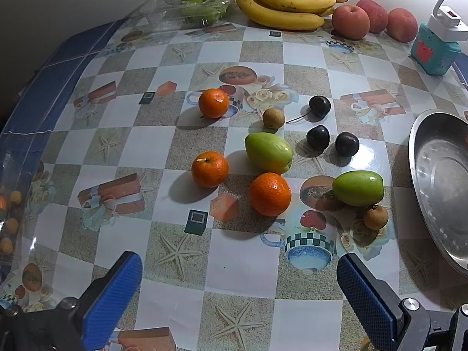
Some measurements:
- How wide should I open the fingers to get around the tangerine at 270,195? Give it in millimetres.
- 39 mm
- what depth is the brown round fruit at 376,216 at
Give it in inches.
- Close to 7.8 in.
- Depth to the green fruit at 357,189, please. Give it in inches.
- Somewhere near 8.0 in.
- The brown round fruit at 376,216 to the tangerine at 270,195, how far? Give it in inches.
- It's about 4.3 in.
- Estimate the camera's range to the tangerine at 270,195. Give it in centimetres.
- Roughly 20.4 cm from the viewpoint.
